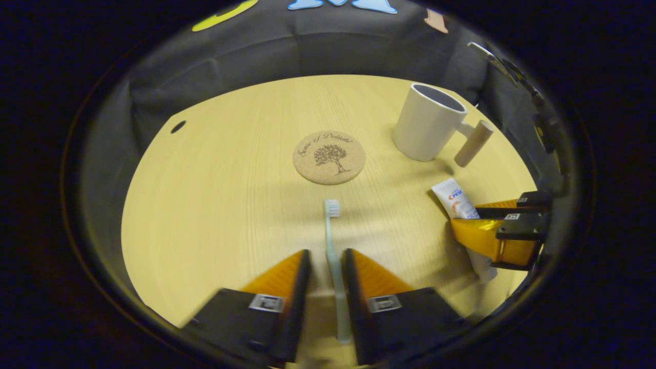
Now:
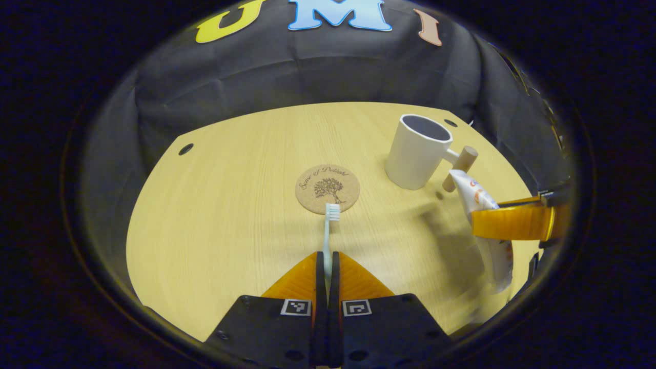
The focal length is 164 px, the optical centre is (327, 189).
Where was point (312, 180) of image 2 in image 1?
[312, 147]
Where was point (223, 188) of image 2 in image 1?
[214, 161]
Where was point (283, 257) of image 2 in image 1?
[278, 233]
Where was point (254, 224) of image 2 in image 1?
[246, 196]
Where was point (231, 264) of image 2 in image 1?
[221, 243]
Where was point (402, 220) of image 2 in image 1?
[411, 193]
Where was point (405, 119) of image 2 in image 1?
[416, 87]
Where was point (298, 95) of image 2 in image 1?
[297, 68]
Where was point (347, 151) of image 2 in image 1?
[350, 119]
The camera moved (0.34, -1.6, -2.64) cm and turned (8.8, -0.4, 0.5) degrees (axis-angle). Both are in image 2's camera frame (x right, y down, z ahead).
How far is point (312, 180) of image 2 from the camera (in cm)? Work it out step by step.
In image 1: (312, 147)
Lens distortion: too large to triangulate
Depth by eye ≈ 26.1 cm
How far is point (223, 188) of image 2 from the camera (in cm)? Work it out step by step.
In image 1: (214, 161)
Lens distortion: too large to triangulate
Depth by eye ≈ 25.9 cm
